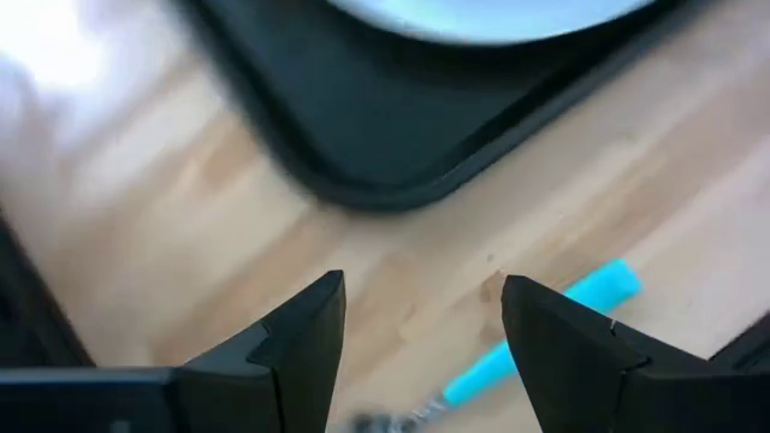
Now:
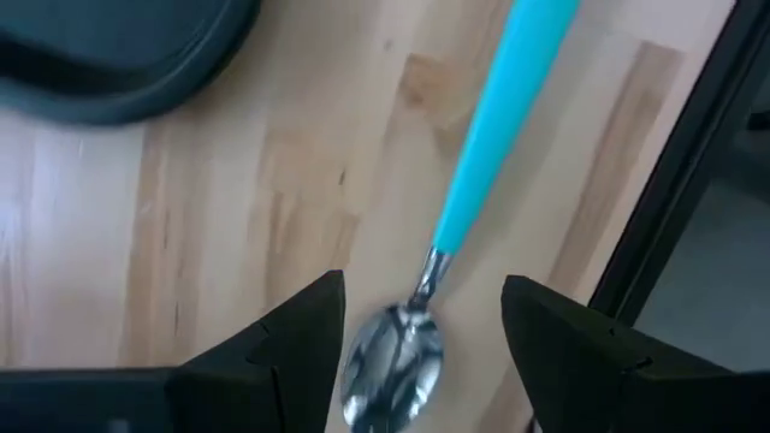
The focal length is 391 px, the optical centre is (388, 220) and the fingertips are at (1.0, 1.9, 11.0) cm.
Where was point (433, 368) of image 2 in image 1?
out of view
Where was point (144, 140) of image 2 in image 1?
[301, 217]
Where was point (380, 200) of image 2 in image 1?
[426, 340]
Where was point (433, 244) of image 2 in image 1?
[443, 393]
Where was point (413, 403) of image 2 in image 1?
out of view
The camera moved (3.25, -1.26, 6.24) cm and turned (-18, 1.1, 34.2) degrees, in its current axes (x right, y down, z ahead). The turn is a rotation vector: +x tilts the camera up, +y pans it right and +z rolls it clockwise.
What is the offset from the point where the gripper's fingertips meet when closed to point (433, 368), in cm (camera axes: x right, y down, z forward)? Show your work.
In image 1: out of view, so can't triangulate
Depth by eye ≈ 15.9 cm
Right of the camera = (x - centre x) * depth / focal length = (433 - 388) * 15.9 / 391 = 1.8 cm
Down from the camera = (y - centre y) * depth / focal length = (368 - 220) * 15.9 / 391 = 6.0 cm
Offset = (right, down, depth) - fingertips = (1.8, 6.0, 15.9) - (1.0, 1.9, 11.0) = (0.8, 4.1, 4.9) cm
If I closed now, would that point be between the fingertips? no
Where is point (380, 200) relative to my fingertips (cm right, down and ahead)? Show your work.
In image 1: (426, 340)
Lens distortion: small
Corrected for the turn = (426, 340) rotated by (18, -1.1, -34.2) degrees = (441, 182)
Parallax in x = 441 - 380 = 61 px
Pixels from centre = 441 - 388 = 53 px
Depth = (focal length * move right - pixels from centre * move ahead) / parallax = (391 * 3.25 - 53 * 6.24) / 61 = (1270.75 - 330.72) / 61 = 940.03 / 61 = 15.4 cm
Right of the camera = (x - centre x) * depth / focal length = (380 - 388) * 15.4 / 391 = -0.3 cm
Down from the camera = (y - centre y) * depth / focal length = (200 - 220) * 15.4 / 391 = -0.8 cm
Offset = (right, down, depth) - fingertips = (-0.3, -0.8, 15.4) - (1.0, 1.9, 11.0) = (-1.3, -2.7, 4.4) cm
If I closed now, would that point be between the fingertips? no
